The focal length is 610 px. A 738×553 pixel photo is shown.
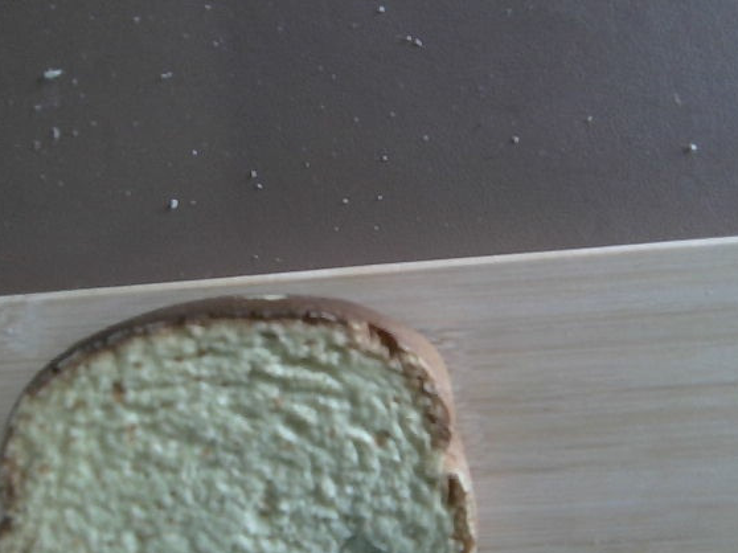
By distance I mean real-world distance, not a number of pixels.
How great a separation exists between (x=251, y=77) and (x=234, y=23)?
15mm

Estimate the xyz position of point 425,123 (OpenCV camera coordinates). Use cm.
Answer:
(1.5, -4.1, 16.6)

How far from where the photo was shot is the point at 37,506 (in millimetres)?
130

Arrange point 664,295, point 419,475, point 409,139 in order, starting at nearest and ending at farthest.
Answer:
point 419,475, point 664,295, point 409,139

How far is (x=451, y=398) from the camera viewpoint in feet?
0.442

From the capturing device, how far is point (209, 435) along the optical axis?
0.127 m

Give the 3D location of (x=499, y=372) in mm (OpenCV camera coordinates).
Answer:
(32, 23, 148)

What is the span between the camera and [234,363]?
0.128 metres

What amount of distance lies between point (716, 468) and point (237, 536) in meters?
0.112

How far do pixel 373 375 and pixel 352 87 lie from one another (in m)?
0.083

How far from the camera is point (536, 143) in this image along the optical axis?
16.4 cm

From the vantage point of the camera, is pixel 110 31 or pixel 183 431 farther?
pixel 110 31

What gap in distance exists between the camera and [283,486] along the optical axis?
0.126m

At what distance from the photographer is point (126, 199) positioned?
0.172 metres

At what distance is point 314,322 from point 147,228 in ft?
0.233

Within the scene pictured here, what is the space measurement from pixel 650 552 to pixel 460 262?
84 millimetres

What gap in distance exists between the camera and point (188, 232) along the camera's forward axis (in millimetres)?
171

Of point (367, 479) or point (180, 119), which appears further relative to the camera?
point (180, 119)

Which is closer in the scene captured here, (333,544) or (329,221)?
(333,544)

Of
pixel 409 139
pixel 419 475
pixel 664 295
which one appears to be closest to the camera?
pixel 419 475

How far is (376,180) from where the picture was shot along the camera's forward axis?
167 mm

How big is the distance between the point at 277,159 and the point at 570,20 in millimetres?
87

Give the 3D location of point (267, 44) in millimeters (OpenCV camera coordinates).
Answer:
(-28, -63, 168)
